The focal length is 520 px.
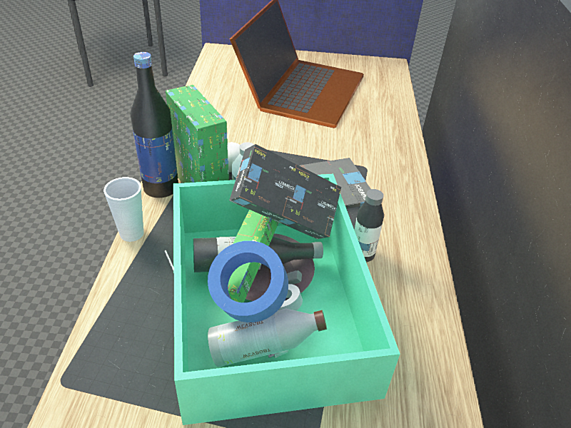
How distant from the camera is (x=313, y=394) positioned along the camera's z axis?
74.1 cm

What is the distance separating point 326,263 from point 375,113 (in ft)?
1.913

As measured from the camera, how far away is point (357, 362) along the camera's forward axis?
27.62 inches

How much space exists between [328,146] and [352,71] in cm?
39.0

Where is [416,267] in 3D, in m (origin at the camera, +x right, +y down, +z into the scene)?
(0.249, 0.101, 0.991)

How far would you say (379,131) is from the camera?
4.387 ft

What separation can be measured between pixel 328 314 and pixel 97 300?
0.398 meters

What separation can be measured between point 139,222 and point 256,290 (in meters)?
0.263

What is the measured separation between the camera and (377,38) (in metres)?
1.624

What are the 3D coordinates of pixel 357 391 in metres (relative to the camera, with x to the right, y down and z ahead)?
(0.105, 0.259, 0.758)

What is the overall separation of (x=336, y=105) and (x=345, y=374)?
85.3 cm

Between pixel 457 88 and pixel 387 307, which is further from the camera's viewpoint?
pixel 457 88

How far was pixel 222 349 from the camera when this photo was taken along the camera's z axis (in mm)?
770

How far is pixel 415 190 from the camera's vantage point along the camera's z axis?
1165 millimetres

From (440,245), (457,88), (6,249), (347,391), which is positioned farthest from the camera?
(6,249)

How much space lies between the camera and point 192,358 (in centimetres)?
81.8

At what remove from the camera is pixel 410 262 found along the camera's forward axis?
1.000 meters

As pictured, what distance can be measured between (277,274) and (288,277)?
0.152m

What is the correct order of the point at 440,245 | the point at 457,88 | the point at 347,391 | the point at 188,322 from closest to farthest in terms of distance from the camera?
1. the point at 347,391
2. the point at 188,322
3. the point at 440,245
4. the point at 457,88

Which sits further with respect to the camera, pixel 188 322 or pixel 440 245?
pixel 440 245

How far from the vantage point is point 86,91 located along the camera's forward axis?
102.58 inches

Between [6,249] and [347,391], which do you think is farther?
[6,249]

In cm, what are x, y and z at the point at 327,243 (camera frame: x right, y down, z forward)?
(8.3, 5.8, 102.1)
